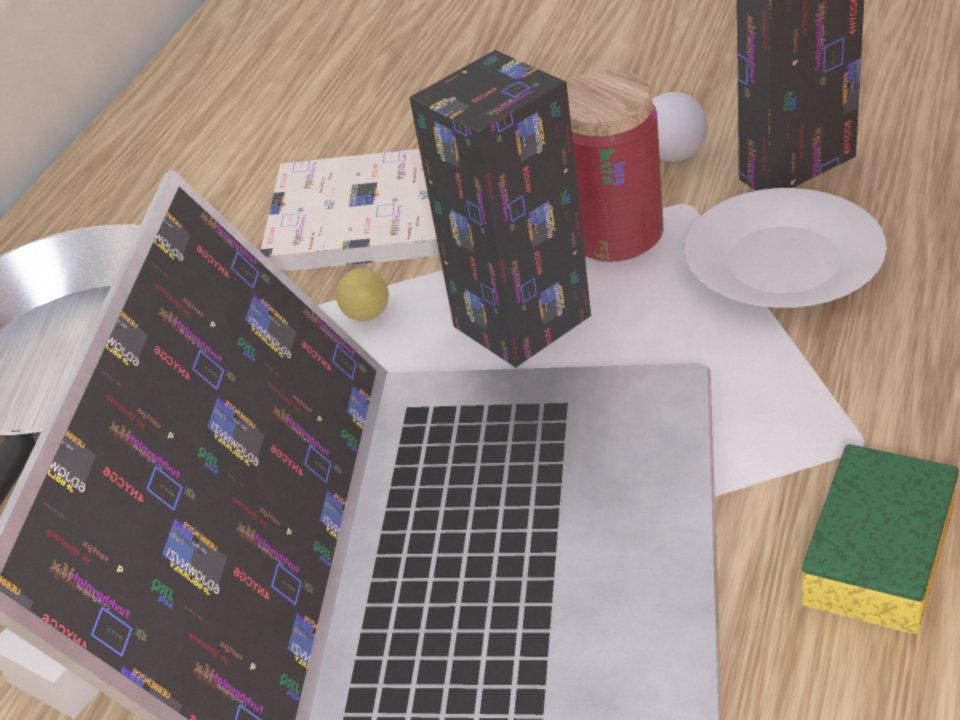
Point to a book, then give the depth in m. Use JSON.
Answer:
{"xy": [350, 212], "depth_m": 1.121}

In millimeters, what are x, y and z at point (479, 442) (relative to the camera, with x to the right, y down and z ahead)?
(0, 55, 906)

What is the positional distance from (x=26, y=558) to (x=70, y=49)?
0.79m

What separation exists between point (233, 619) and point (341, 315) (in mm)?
349

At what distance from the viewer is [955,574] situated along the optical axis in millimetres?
791

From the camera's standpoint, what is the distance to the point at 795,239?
1.03 m

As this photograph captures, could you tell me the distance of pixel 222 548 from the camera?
763 mm

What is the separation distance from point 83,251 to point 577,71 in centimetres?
47.9

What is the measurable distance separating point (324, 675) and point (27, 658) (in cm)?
17.2

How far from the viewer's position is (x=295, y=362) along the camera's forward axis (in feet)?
2.92

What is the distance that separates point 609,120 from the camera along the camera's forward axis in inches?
38.03

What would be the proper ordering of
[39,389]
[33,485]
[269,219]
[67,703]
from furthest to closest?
[269,219] → [39,389] → [67,703] → [33,485]

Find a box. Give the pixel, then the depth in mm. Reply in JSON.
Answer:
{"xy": [504, 203], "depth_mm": 890}

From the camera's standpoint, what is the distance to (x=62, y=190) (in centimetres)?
124.0

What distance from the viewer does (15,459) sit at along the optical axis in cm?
90.9

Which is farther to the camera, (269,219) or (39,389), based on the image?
(269,219)

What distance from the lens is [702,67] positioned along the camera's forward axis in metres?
1.25

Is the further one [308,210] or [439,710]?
[308,210]

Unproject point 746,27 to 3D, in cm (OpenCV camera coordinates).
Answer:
(19.6, -24.5, 101.0)
